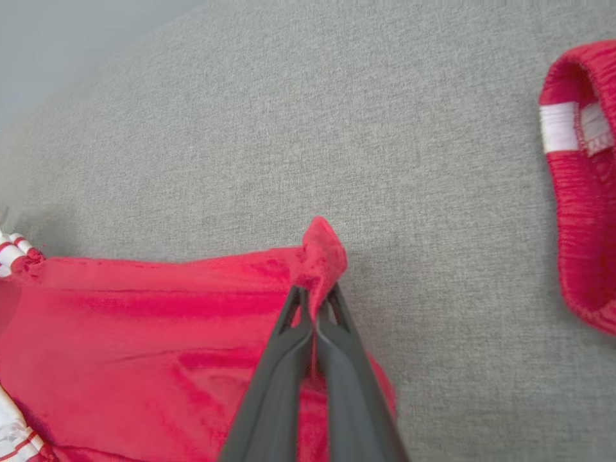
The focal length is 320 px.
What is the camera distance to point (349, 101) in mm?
186

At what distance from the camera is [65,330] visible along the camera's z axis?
21.5 centimetres

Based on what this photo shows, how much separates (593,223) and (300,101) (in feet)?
0.536

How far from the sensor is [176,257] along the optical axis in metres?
0.213

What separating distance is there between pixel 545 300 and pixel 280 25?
0.240 metres

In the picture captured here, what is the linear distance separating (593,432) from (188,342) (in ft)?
0.587

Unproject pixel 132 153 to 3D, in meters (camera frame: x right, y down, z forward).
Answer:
(-0.149, -0.066, 0.266)

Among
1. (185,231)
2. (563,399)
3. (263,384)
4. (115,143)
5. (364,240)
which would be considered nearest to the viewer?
(263,384)

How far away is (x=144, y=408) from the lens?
17.8 centimetres

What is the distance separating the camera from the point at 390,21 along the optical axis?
19.2 cm

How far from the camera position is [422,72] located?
0.559 feet

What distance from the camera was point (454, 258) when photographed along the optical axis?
139 mm

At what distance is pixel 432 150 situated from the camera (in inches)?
6.12

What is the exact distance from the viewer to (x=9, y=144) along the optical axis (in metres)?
0.387

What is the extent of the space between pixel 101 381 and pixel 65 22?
0.721 meters

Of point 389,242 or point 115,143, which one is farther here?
point 115,143

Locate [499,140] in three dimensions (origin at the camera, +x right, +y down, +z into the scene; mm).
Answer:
(88, -42, 143)

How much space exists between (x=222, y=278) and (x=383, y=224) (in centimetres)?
8.7

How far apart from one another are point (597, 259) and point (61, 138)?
0.439m

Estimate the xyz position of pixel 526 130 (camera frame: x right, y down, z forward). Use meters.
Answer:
(0.098, -0.045, 0.139)

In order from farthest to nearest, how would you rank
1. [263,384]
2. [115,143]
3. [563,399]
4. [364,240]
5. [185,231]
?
[115,143], [185,231], [364,240], [563,399], [263,384]

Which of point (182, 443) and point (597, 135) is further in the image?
point (182, 443)

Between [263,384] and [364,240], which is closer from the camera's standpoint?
[263,384]
